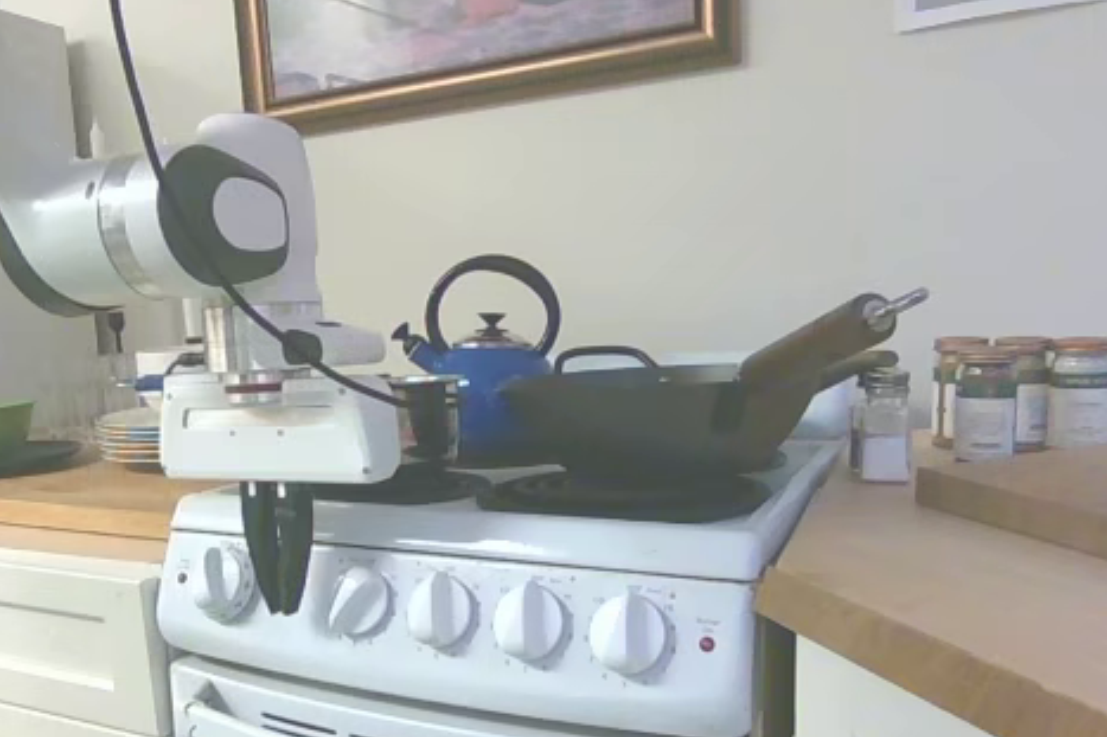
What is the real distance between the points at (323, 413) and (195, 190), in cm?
17.1
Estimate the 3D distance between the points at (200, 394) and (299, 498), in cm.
10.9
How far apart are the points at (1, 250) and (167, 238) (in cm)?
12.8
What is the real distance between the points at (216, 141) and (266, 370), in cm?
15.1
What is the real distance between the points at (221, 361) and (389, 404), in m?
0.119
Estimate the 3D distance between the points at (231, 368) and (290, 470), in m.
0.081
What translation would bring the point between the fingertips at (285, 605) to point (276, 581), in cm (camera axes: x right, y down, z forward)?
-0.4, -2.0, -1.2
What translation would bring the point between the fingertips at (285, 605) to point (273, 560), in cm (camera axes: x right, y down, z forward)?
-0.7, -3.4, -0.7
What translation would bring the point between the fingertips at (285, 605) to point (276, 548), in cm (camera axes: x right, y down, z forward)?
-0.4, -4.4, -1.5
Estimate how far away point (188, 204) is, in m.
0.543
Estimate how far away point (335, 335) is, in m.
0.628
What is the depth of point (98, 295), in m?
0.593
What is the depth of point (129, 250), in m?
0.555
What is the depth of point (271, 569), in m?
0.684
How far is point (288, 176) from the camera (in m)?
0.640
